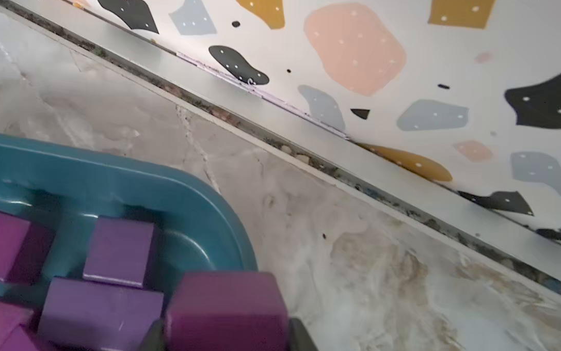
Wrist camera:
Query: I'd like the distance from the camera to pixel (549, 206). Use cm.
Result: About 24.0 centimeters
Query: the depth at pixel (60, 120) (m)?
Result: About 0.213 meters
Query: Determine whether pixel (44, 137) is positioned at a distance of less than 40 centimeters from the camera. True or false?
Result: True
